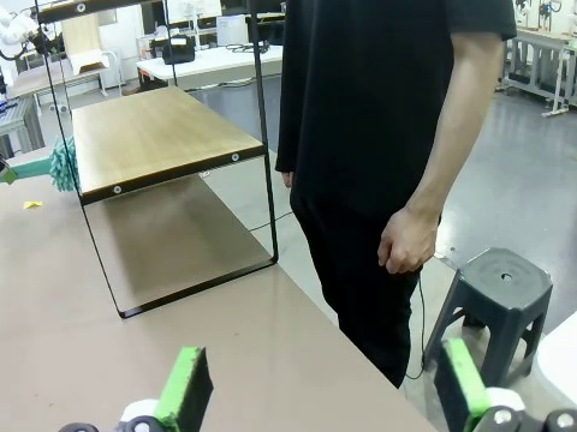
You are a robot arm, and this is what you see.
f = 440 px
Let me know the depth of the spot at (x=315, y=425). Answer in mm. 344mm.
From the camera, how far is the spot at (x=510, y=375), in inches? 47.0in.
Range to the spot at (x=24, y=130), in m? 1.949m.
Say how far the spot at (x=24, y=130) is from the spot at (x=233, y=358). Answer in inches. 83.3in.
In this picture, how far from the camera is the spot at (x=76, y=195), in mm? 771mm.
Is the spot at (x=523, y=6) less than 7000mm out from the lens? Yes.
